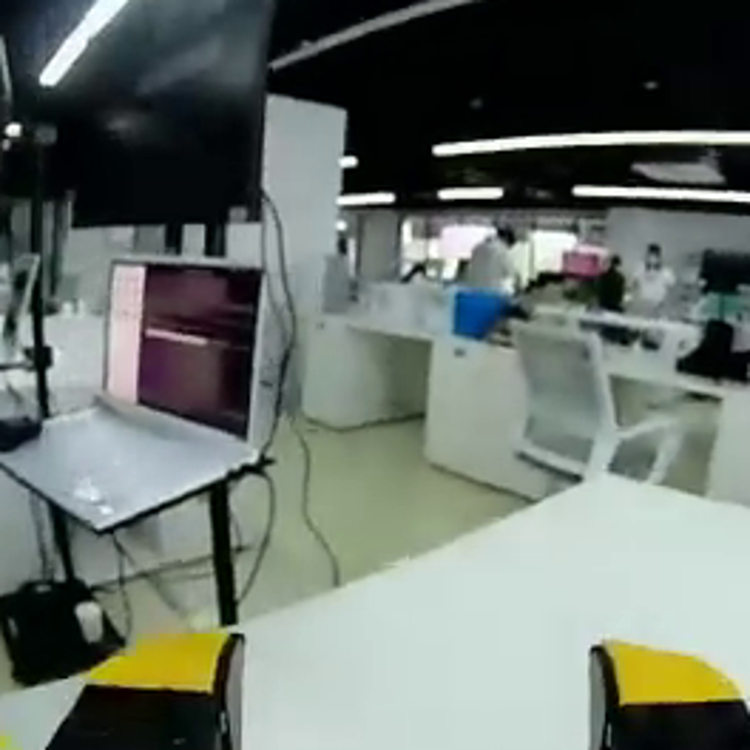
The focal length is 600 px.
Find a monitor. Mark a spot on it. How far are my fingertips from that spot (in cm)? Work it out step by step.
Where the fingertips would meet: at (454, 614), depth: about 12.8 cm
Monitor: at (183, 325), depth: about 76.9 cm
Ahead = object depth - fingertip depth = 76.9 - 12.8 = 64.1 cm
Right of the fingertips: about -30.7 cm
Down from the fingertips: about -11.4 cm
Straight-line distance = sqrt(ahead^2 + right^2 + down^2) = sqrt(64.1^2 + (-30.7)^2 + (-11.4)^2) = 72.0 cm
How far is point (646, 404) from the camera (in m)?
2.60
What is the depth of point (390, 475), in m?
3.18
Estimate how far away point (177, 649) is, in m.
0.10
